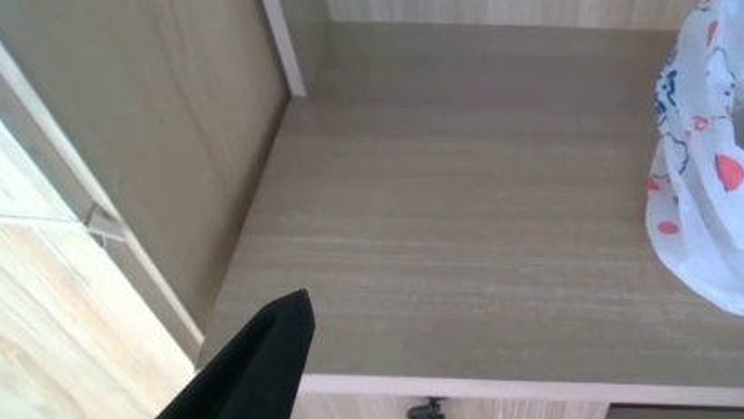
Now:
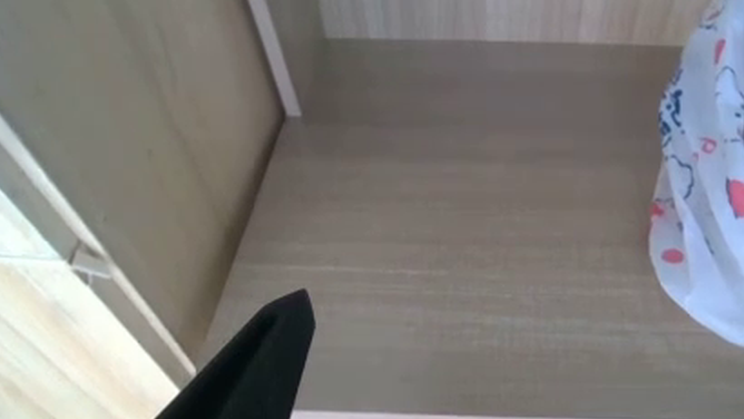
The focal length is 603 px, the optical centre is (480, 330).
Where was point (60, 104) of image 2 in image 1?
[78, 68]
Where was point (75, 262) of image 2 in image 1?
[91, 224]
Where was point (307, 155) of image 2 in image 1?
[312, 132]
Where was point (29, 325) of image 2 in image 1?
[44, 290]
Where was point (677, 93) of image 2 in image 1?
[672, 73]
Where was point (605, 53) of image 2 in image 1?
[604, 37]
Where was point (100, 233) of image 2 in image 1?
[115, 195]
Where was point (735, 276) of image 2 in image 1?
[728, 247]
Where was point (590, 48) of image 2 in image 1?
[589, 31]
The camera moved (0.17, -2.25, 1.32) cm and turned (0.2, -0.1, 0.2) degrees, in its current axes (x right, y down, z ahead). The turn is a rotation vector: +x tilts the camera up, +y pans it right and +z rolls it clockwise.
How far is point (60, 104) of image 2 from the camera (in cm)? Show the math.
In image 1: (78, 68)
Lens distortion: small
Corrected for the turn = (78, 68) rotated by (-0.2, 0.1, -0.2) degrees = (79, 72)
Disparity in y = 72 - 104 = -32 px
Pixels from centre = 72 - 330 = -258 px
Depth = (focal length * move down - pixels from centre * move ahead) / disparity = (603 * (-2.25) - (-258) * 1.32) / (-32) = (-1356.75 - (-340.56)) / (-32) = -1016.19 / (-32) = 31.8 cm
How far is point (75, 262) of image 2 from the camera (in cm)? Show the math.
In image 1: (91, 224)
Lens distortion: small
Corrected for the turn = (91, 224) rotated by (-0.2, 0.1, -0.2) degrees = (92, 228)
Disparity in y = 228 - 262 = -34 px
Pixels from centre = 228 - 330 = -102 px
Depth = (focal length * move down - pixels from centre * move ahead) / disparity = (603 * (-2.25) - (-102) * 1.32) / (-34) = (-1356.75 - (-134.64)) / (-34) = -1222.11 / (-34) = 35.9 cm
